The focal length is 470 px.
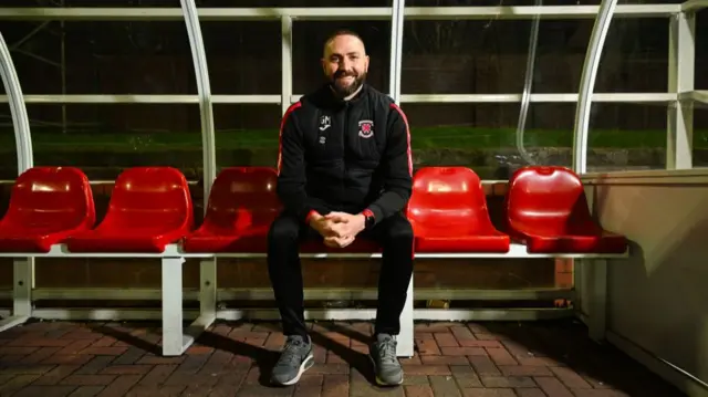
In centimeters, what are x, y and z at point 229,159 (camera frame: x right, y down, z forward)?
(-143, -44, 535)

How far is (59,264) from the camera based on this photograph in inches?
163

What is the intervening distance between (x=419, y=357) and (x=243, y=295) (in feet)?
4.63

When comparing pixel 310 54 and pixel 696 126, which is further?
pixel 310 54

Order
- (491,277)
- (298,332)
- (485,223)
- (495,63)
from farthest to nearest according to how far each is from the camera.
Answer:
(495,63), (491,277), (485,223), (298,332)

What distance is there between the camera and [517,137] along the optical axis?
417 cm

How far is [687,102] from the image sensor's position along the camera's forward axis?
3.23 metres

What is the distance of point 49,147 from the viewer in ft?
15.7

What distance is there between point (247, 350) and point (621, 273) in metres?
2.23

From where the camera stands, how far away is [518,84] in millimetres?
5816

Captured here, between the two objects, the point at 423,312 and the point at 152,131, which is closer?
the point at 423,312

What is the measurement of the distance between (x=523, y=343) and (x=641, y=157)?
9.58 feet

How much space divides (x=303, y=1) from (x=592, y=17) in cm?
330

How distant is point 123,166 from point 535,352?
441 centimetres

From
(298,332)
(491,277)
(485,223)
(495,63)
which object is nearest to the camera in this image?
(298,332)

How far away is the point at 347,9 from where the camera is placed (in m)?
3.21

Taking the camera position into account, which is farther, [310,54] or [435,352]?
[310,54]

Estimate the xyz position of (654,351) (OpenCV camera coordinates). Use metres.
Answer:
(1.55, 0.79, 2.41)

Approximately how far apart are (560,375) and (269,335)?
5.54 ft

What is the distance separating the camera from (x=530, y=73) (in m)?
3.79

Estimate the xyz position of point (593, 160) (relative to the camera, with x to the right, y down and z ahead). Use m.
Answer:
(2.43, -0.38, 4.74)

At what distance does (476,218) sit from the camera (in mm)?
2982

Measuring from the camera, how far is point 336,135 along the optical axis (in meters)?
2.52
